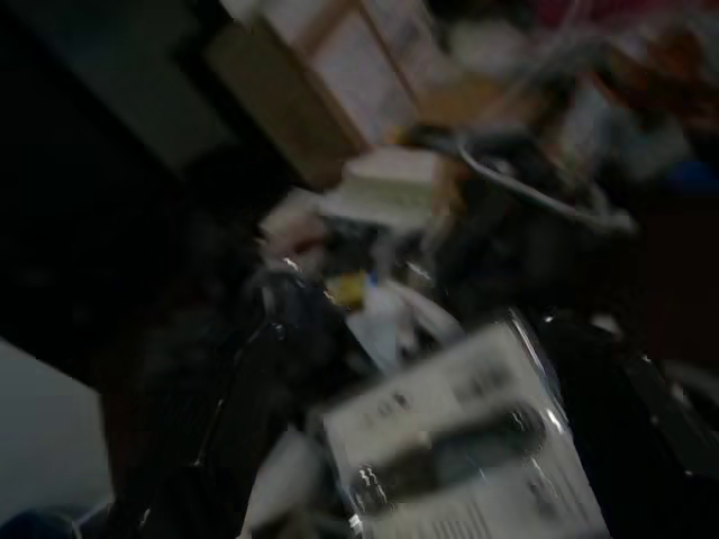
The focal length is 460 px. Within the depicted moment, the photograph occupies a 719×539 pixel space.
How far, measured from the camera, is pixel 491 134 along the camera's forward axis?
40.8 cm

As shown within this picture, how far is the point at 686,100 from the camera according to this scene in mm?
313

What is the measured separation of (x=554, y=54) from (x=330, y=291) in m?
0.28

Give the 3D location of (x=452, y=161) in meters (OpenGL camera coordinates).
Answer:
(0.081, 0.099, -0.419)

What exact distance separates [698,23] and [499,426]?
0.29m

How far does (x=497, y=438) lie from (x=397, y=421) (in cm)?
5.8

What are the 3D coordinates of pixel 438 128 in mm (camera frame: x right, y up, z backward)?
(79, 147, -480)

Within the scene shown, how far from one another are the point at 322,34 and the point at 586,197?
312mm

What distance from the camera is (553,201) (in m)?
0.29

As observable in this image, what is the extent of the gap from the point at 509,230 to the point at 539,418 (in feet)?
0.42

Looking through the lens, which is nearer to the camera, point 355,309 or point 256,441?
point 256,441

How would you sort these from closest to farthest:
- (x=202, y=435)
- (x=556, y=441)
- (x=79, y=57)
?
(x=202, y=435) < (x=556, y=441) < (x=79, y=57)

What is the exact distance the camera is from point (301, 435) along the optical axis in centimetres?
32.8

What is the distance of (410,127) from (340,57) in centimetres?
10.7

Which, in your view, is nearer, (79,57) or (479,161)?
(479,161)

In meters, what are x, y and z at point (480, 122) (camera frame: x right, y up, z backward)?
(0.114, 0.142, -0.443)

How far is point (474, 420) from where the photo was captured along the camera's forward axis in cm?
24.1

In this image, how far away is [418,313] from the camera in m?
0.30

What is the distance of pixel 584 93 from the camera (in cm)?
36.7

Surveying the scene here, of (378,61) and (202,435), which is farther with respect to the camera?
(378,61)

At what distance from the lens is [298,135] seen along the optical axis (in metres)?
0.54

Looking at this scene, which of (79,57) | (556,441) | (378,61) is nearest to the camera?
(556,441)

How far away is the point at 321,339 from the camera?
1.131 ft
